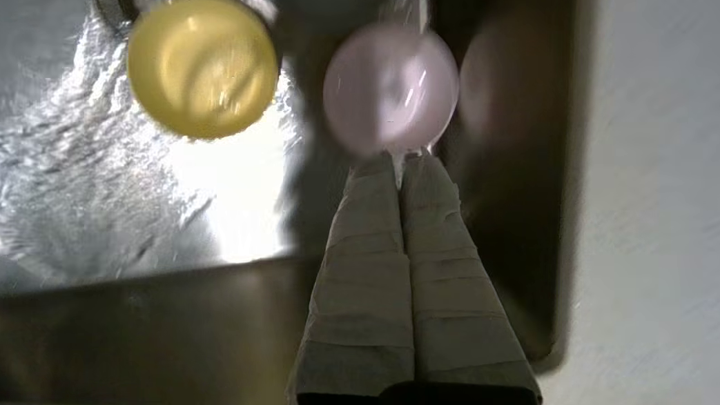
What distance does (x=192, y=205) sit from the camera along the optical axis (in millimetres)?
415

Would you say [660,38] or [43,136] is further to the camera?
[43,136]

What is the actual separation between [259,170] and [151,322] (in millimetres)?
165

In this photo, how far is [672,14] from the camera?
258 mm

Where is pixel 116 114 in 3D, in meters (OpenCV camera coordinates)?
(-0.214, -0.077, 0.386)

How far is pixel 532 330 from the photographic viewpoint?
315 millimetres

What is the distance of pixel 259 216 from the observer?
428 mm

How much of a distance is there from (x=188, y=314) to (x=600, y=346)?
325 millimetres

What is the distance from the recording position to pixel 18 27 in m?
0.354

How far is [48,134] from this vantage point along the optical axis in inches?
14.99

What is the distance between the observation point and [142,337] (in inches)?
14.99

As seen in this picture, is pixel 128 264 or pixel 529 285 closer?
pixel 529 285

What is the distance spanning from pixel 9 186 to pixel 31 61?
4.46 inches

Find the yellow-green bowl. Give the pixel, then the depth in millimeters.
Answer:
(203, 65), 358 millimeters

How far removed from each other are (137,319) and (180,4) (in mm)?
269

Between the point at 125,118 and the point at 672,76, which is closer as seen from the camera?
the point at 672,76

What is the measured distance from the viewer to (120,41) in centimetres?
37.0

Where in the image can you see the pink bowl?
(391, 86)

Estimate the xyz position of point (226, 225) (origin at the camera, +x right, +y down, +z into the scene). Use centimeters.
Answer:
(-12.8, 2.2, 42.5)
